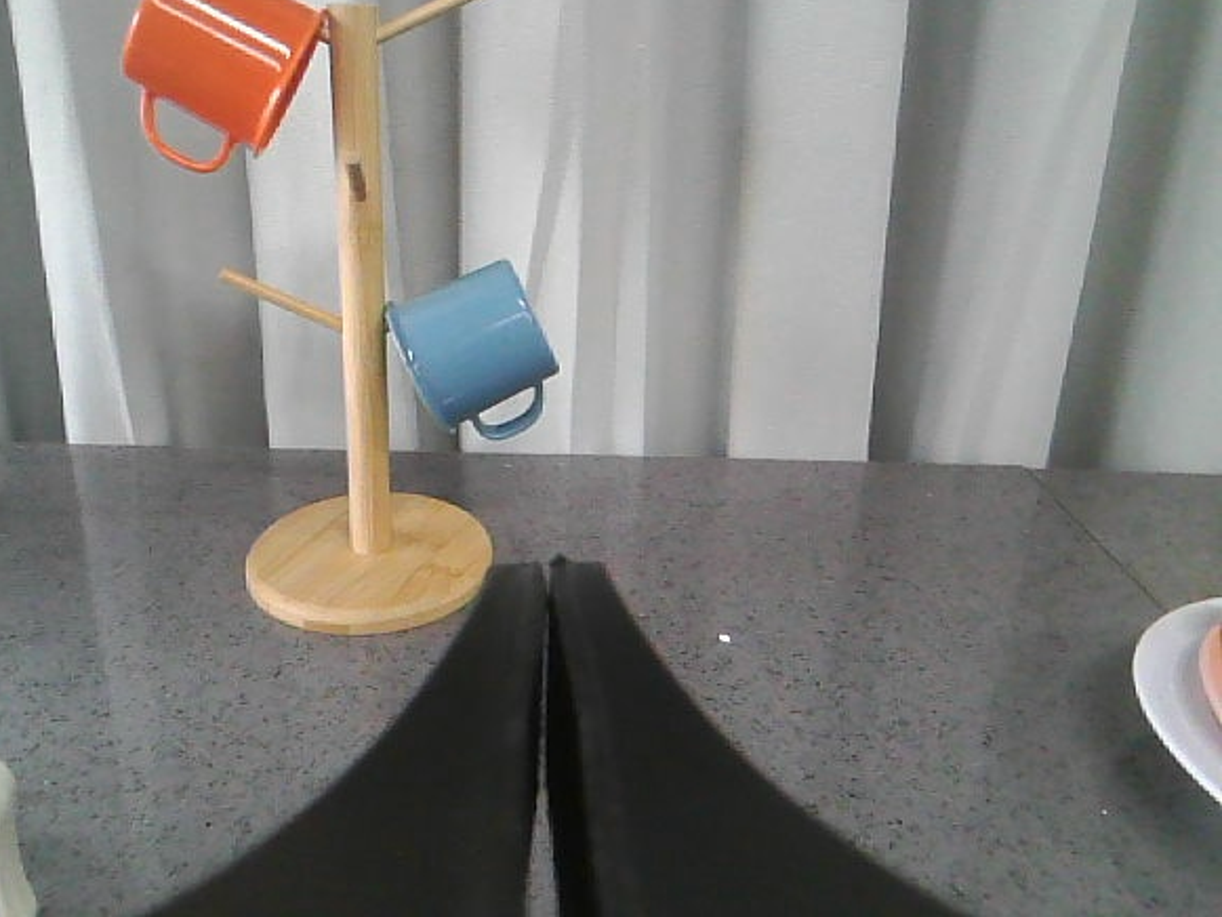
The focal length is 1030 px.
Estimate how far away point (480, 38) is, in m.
0.61
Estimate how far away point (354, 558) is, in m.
0.56
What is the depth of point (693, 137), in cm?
64.6
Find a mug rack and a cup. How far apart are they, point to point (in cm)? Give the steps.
Mug rack: at (364, 560), depth ~ 55.3 cm
Cup: at (219, 45), depth ~ 43.4 cm
Gap in the image plane ~ 23.8 cm
Depth gap = 55.3 - 43.4 = 11.9 cm
Straight-line distance = sqrt(gap in the image plane**2 + depth gap**2) = sqrt(23.8**2 + 11.9**2) = 26.6 cm
